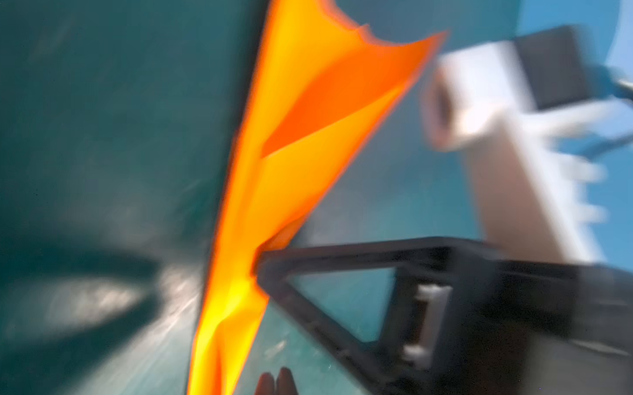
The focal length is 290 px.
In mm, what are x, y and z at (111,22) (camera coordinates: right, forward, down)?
(-57, 74, -45)

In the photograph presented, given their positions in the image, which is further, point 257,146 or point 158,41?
point 257,146

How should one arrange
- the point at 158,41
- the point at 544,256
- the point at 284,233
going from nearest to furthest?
1. the point at 158,41
2. the point at 544,256
3. the point at 284,233

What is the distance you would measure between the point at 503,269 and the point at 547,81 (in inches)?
2.53

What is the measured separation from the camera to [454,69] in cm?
12.1

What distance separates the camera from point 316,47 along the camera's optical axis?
0.420 ft

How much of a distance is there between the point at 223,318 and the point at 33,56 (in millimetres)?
103

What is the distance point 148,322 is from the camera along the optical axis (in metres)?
0.095

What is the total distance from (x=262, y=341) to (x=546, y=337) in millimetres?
111

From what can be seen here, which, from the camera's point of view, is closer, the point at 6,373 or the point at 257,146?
the point at 6,373

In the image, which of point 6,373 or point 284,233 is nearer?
point 6,373

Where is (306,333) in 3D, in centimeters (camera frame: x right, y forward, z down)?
(-0.5, 12.3, 5.4)

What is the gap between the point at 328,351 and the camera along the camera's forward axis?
11.8cm

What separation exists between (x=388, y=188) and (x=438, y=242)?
0.116 metres

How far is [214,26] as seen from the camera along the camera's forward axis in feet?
0.322

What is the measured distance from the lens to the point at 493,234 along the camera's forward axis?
0.138 meters

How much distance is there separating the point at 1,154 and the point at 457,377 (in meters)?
0.145

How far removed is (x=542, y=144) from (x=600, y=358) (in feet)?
0.211

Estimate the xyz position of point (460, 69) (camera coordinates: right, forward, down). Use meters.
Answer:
(0.053, 0.121, -0.045)

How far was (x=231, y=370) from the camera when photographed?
0.398 ft

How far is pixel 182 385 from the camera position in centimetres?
11.0

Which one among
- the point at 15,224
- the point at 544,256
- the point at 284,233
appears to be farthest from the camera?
the point at 284,233

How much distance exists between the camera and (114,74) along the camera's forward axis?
7.6 cm
